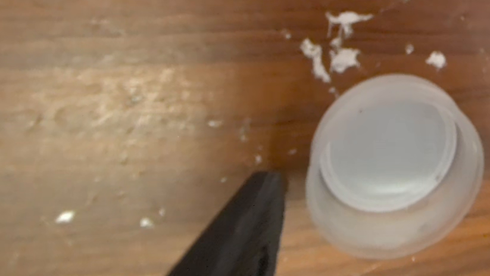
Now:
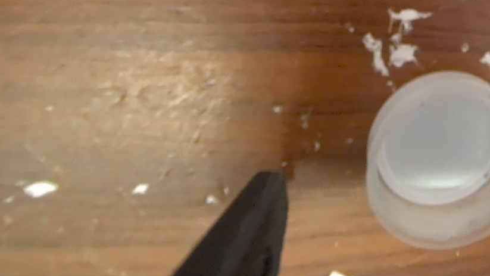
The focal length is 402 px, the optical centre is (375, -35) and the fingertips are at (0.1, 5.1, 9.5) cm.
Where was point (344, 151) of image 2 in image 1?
[287, 163]
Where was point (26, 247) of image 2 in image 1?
out of view
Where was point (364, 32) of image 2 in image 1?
[301, 38]
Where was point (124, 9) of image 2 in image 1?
[32, 25]
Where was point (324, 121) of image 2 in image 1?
[263, 133]
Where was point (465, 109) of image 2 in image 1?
[413, 113]
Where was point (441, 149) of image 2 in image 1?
[390, 154]
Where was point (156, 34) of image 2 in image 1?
[71, 51]
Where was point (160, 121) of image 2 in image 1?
[82, 143]
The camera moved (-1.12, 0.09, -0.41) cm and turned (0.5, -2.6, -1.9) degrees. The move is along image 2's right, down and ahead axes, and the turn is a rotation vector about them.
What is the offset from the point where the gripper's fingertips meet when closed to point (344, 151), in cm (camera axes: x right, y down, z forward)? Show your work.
In image 1: (287, 163)
Lens distortion: small
Corrected for the turn = (287, 163) rotated by (-0.5, 2.6, 1.9) degrees = (299, 163)
Disparity in x = 299 − 344 = -45 px
Pixels from centre = 299 − 375 = -76 px
Depth = (focal length × move right − pixels from centre × move ahead) / disparity = (402 × (-1.12) − (-76) × (-0.41)) / (-45) = (-450.24 − 31.16) / (-45) = -481.4 / (-45) = 10.7 cm
Right of the camera ≈ -0.8 cm
Down from the camera ≈ 4.6 cm
Offset = (right, down, depth) − fingertips = (-0.8, 4.6, 10.7) − (0.1, 5.1, 9.5) = (-0.9, -0.5, 1.2) cm
Would closing now pinch that exact spot? maybe
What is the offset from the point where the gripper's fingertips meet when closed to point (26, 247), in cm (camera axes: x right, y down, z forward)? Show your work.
In image 1: out of view, so can't triangulate
Depth by eye ≈ 10.0 cm
Right of the camera ≈ -8.8 cm
Down from the camera ≈ 6.6 cm
Offset = (right, down, depth) − fingertips = (-8.8, 6.6, 10.0) − (0.1, 5.1, 9.5) = (-8.9, 1.5, 0.5) cm
Would closing now pinch that exact spot? no
